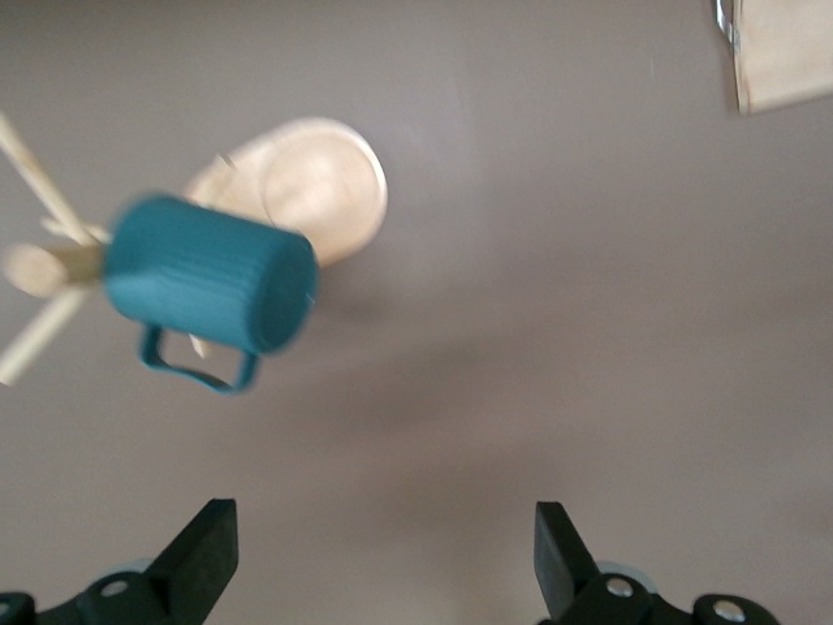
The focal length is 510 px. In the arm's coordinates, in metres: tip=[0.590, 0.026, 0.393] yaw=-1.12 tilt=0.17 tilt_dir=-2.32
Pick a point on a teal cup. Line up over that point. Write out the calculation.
Teal cup: at (215, 276)
Going straight down, the gripper lands at: (388, 288)
Gap right in the image ≈ -0.091 m
Gap up in the image ≈ 0.058 m
Image right, in the arm's axes = (cos(yaw), sin(yaw)) = (cos(-1.12), sin(-1.12)) = (0.436, -0.900)
Image up, in the arm's axes = (-sin(yaw), cos(yaw)) = (0.900, 0.436)
Move = gap right × image right + gap up × image up = -0.091 × (0.436, -0.900) + 0.058 × (0.900, 0.436) = (0.013, 0.107) m
Goal = tip + move = (0.590, 0.026) + (0.013, 0.107) = (0.603, 0.133) m
Length of the move = √(0.013² + 0.107²) = 0.108 m
Lined up already (within 0.02 m)? 0.108 ≥ 0.02, so no
